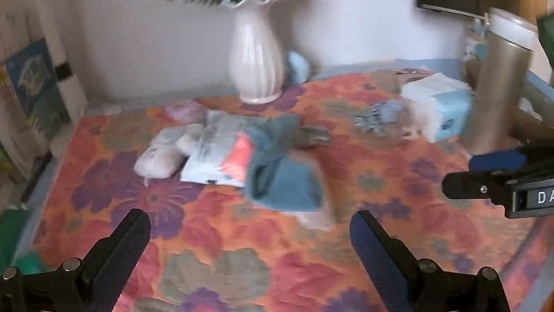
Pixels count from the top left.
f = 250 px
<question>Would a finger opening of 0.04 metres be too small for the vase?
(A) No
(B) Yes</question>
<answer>B</answer>
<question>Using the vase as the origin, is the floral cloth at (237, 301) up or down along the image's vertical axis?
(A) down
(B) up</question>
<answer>A</answer>
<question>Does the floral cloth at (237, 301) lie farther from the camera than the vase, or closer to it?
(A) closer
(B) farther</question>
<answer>A</answer>
